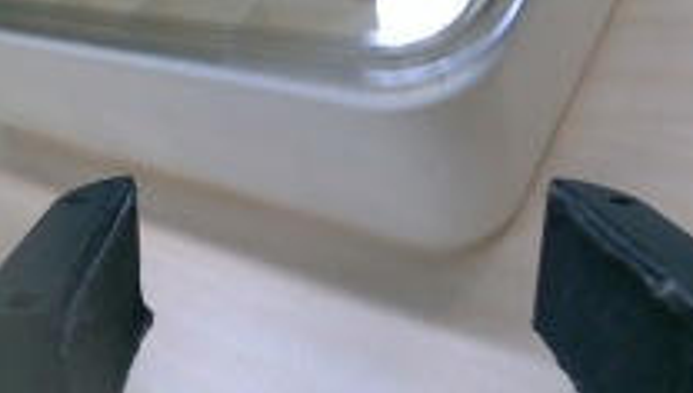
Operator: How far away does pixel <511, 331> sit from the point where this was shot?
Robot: About 220 millimetres
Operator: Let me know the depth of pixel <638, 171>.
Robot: About 245 millimetres
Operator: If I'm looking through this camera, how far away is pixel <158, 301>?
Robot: About 260 millimetres
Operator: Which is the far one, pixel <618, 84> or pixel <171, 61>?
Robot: Pixel <618, 84>
